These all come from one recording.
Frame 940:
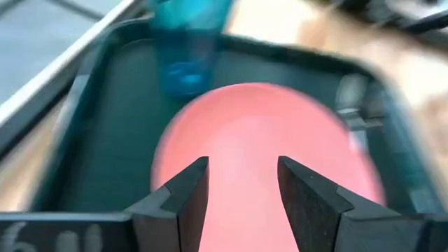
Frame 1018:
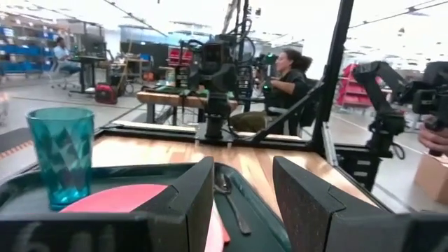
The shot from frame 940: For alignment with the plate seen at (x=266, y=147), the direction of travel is right.
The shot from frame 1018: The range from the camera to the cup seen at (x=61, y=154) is 35.0 centimetres.
